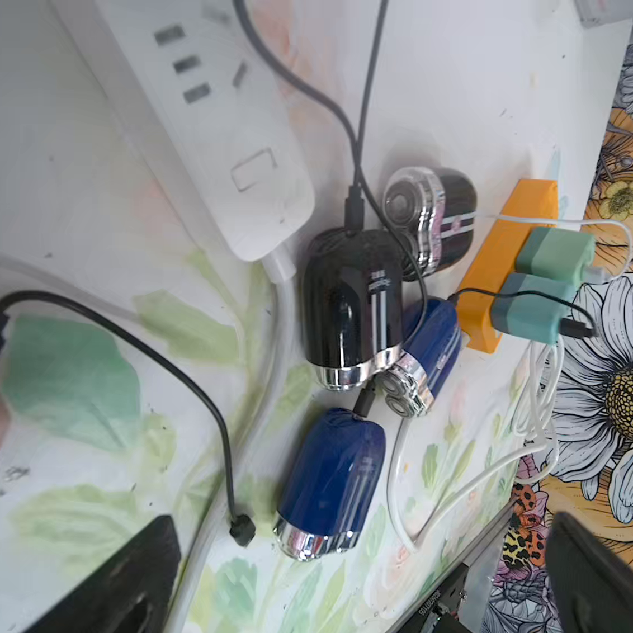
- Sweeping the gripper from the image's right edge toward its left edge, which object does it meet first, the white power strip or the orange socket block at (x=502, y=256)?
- the orange socket block
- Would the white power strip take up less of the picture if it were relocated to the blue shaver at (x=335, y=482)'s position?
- yes
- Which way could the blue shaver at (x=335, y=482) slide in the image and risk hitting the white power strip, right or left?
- left
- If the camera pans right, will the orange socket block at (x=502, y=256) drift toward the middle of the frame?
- yes
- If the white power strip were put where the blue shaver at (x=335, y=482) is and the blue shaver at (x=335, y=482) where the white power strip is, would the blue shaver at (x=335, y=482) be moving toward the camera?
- yes
